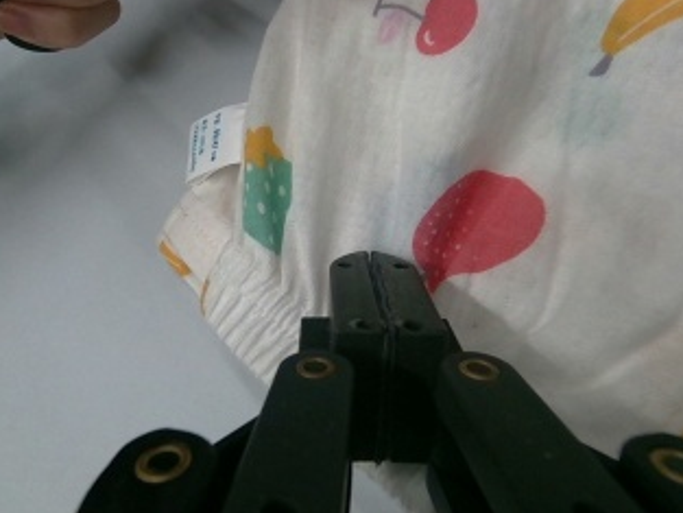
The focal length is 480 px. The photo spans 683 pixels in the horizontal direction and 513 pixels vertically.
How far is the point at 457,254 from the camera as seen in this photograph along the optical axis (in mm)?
96

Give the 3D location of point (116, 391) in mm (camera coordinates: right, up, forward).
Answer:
(-71, -43, 146)

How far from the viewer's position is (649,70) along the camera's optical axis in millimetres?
106

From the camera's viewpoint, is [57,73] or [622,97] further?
[57,73]

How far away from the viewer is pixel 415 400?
75 mm

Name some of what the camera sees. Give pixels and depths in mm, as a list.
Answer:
- white care label (206, 140): 154 mm
- small folded garment (535, 156): 94 mm

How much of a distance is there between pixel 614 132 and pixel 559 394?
0.178 feet

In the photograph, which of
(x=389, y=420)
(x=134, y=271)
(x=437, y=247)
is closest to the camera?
(x=389, y=420)

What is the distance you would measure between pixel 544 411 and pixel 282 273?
3.01 inches

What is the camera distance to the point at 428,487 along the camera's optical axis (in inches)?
2.98

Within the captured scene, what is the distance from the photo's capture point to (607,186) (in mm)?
87

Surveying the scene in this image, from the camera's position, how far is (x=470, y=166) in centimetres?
10.1

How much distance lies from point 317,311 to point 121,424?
0.078m

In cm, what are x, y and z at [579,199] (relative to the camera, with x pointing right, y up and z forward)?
(4.4, 1.0, 8.9)

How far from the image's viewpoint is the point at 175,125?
17.9cm

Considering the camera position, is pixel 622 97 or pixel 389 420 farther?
pixel 622 97

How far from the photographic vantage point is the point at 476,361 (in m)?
0.068

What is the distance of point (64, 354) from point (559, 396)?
0.154 meters
